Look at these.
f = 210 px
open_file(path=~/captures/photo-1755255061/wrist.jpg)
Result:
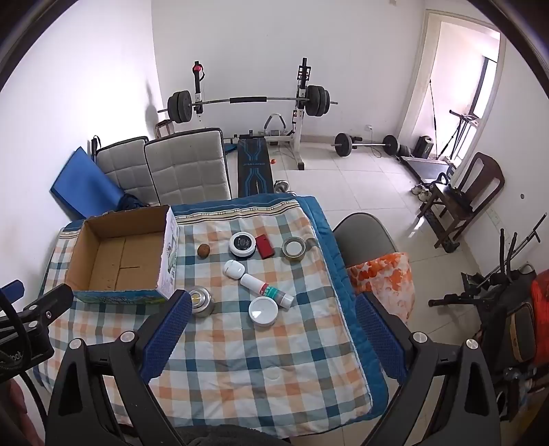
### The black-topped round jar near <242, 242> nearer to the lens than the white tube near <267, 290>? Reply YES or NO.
NO

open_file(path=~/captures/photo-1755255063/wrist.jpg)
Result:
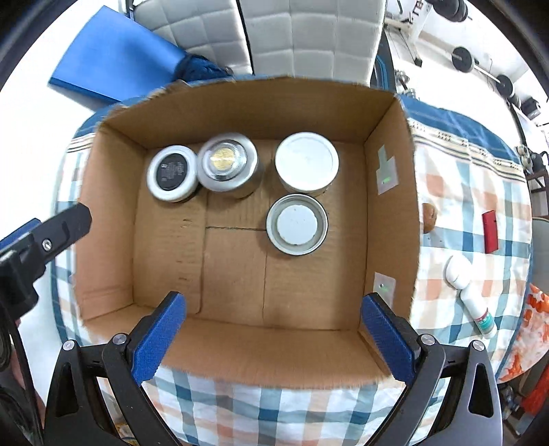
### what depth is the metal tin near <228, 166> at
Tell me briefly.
About 0.212 m from the camera.

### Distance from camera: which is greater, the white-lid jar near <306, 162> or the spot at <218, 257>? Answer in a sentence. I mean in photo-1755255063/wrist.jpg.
The spot at <218, 257> lies farther out.

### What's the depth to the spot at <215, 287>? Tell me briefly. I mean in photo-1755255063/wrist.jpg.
Maybe 0.261 m.

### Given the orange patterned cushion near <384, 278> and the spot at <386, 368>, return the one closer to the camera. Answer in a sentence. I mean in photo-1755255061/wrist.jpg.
The spot at <386, 368> is the nearer one.

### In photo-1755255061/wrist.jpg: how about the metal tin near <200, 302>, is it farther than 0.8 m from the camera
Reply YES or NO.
NO

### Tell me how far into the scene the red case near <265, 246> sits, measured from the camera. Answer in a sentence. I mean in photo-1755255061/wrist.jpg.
I'd estimate 0.647 m.

